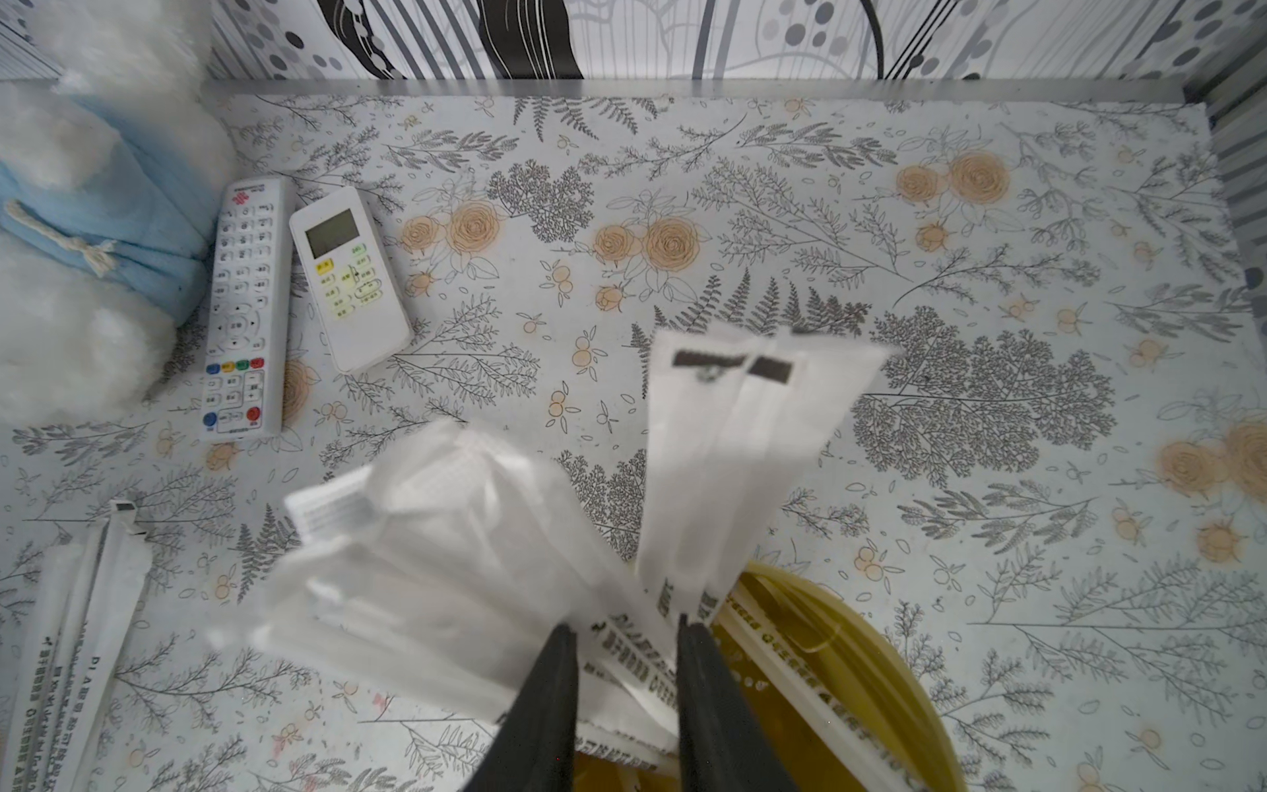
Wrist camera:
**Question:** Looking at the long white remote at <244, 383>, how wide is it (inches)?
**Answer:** roughly 2.0in

